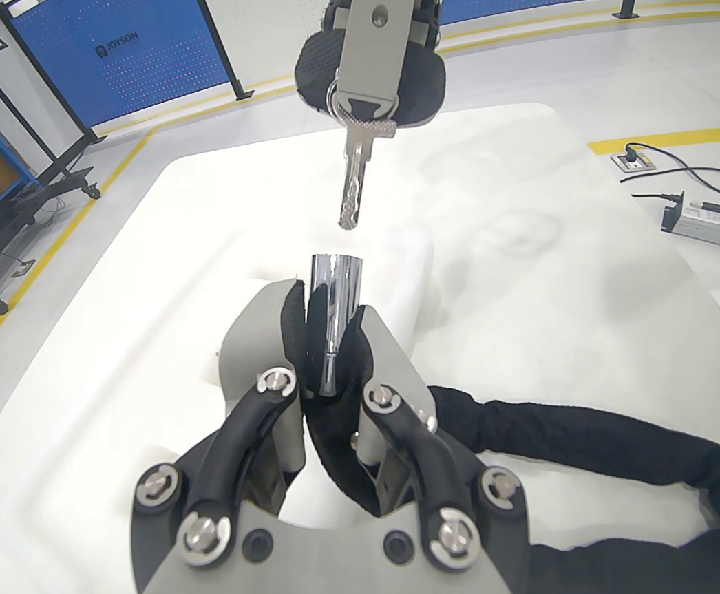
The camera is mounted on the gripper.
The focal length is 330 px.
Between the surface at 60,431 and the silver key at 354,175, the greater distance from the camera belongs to the surface at 60,431.
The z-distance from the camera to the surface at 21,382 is 0.271 m.
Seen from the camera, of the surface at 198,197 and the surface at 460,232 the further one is the surface at 198,197.
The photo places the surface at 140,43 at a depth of 2.391 m.
